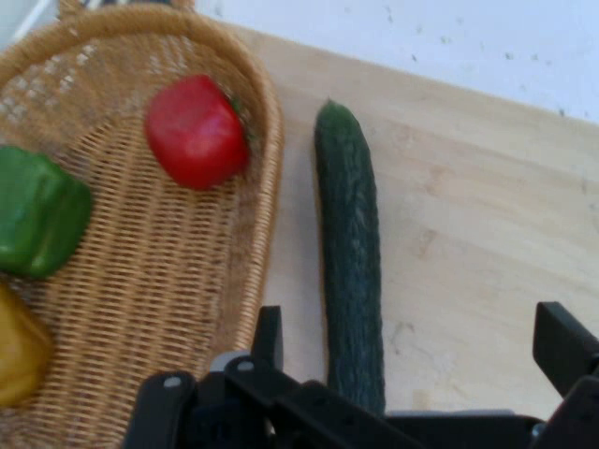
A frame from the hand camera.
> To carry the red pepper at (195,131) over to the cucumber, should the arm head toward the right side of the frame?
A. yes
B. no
A.
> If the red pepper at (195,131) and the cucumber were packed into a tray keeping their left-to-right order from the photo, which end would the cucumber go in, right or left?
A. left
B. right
B.
